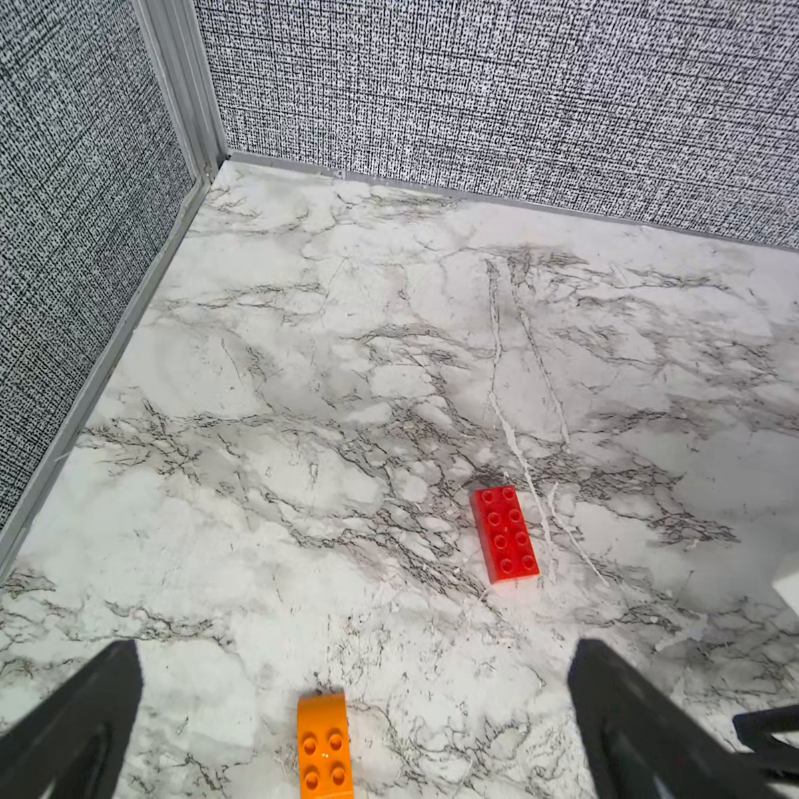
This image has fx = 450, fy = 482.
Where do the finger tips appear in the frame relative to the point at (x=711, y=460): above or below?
In the frame, the finger tips are below the point at (x=711, y=460).
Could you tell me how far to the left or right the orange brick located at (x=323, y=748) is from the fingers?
The left-right offset of the orange brick located at (x=323, y=748) with respect to the end effector is 0.014 m to the left.
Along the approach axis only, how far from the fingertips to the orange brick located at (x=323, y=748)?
Projected onto the approach axis, the distance from the fingertips to the orange brick located at (x=323, y=748) comes to 0.092 m.
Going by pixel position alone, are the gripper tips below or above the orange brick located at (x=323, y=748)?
The gripper tips appear above the orange brick located at (x=323, y=748) in the picture.
